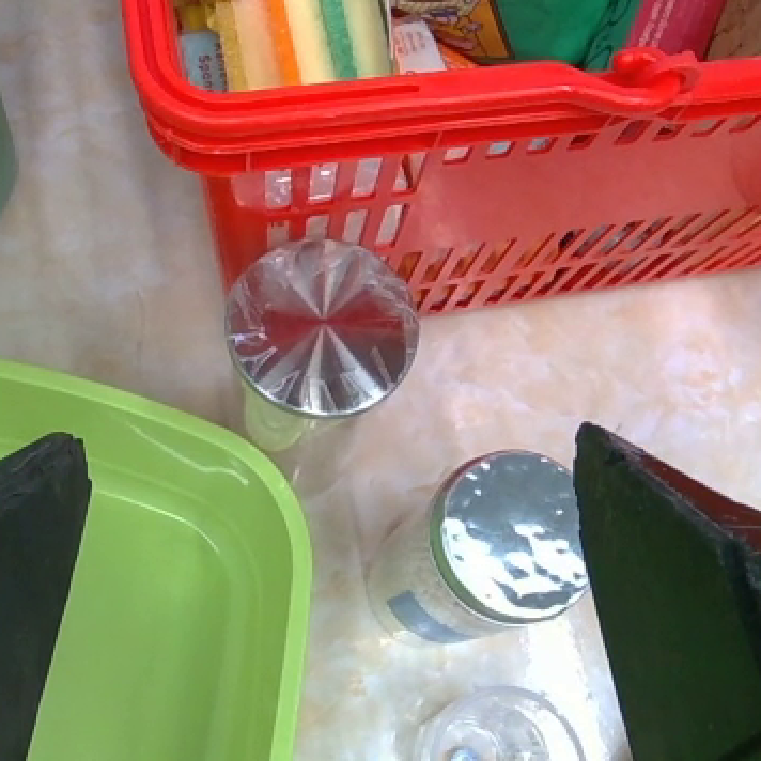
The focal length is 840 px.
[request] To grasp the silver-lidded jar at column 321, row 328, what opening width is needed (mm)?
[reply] Probably around 67 mm.
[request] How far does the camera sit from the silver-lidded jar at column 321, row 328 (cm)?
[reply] Roughly 29.4 cm.
